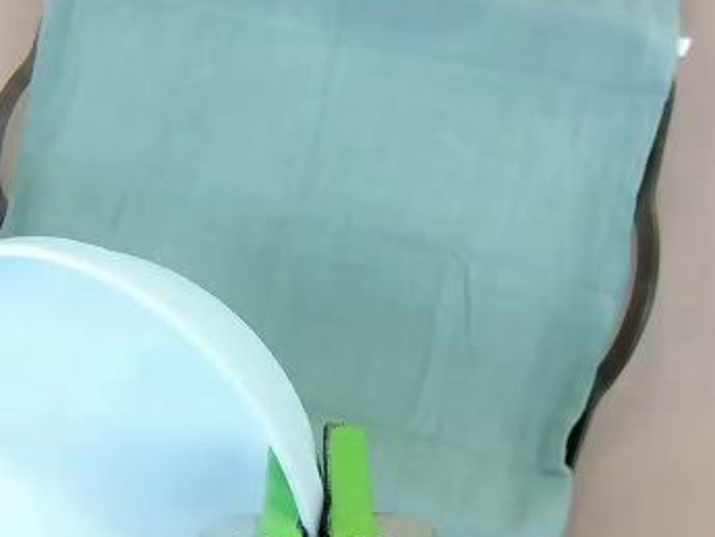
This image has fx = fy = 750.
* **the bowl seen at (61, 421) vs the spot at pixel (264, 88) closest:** bowl seen at (61, 421)
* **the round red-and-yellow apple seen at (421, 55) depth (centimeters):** not found
